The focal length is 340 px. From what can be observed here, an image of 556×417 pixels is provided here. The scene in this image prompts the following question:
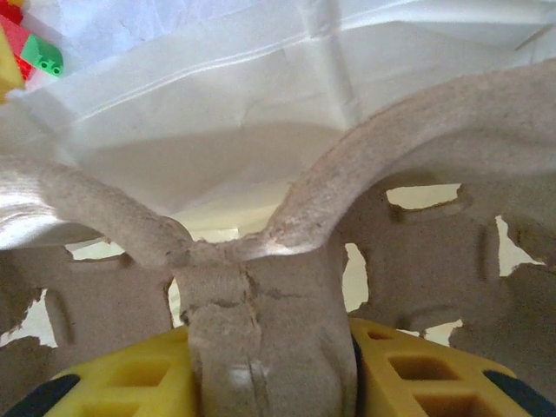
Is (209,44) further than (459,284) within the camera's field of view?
Yes

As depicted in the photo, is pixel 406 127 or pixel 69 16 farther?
pixel 69 16

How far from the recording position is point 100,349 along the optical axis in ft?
0.357

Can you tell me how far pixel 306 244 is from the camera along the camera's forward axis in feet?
0.211

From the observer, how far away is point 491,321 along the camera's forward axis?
111 mm

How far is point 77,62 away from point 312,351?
19.22 inches

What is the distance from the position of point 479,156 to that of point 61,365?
139 mm

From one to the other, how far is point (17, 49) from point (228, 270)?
505 mm

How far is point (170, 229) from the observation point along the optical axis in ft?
0.204

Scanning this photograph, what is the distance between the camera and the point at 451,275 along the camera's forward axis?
0.106 meters

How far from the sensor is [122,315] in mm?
105

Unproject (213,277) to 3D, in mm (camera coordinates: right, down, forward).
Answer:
(-11, 13, 64)

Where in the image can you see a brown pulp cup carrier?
[417, 174]

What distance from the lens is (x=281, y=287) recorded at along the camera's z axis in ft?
0.217

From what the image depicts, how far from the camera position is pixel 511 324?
0.110 metres

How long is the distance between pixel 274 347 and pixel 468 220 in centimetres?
7.4

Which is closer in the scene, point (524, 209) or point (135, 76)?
point (524, 209)

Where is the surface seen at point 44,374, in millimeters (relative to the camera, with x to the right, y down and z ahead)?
(-75, 54, 110)
